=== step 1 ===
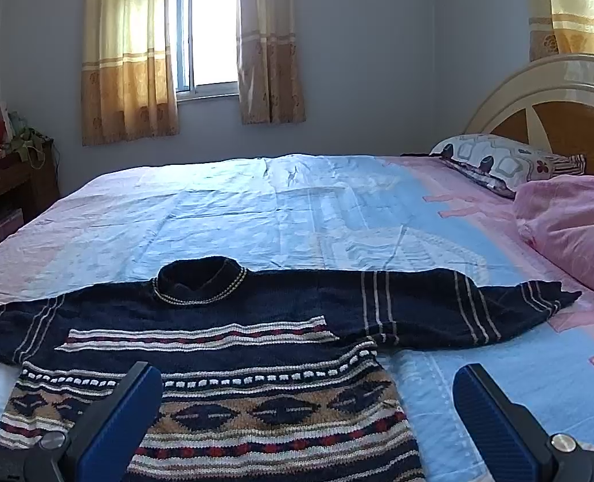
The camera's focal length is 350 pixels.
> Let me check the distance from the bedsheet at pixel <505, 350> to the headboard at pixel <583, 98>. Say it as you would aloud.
One hundred six centimetres.
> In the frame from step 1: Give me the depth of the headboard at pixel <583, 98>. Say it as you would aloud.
Eighty-three centimetres.
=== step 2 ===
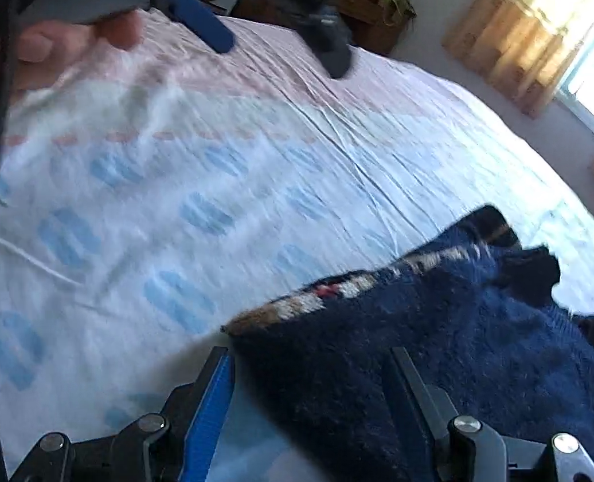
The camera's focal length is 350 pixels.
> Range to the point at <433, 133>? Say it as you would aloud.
Forty-six centimetres.
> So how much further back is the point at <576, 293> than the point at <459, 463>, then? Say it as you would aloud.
Twenty-eight centimetres.
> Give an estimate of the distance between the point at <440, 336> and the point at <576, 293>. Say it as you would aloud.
Thirty-four centimetres.
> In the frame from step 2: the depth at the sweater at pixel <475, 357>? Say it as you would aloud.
Fifteen centimetres.
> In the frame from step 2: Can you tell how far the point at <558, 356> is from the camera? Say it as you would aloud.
Eighteen centimetres.
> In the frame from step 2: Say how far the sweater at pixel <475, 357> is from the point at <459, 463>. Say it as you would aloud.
Eleven centimetres.
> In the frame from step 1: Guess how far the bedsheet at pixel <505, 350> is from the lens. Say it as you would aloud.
Thirty-seven centimetres.
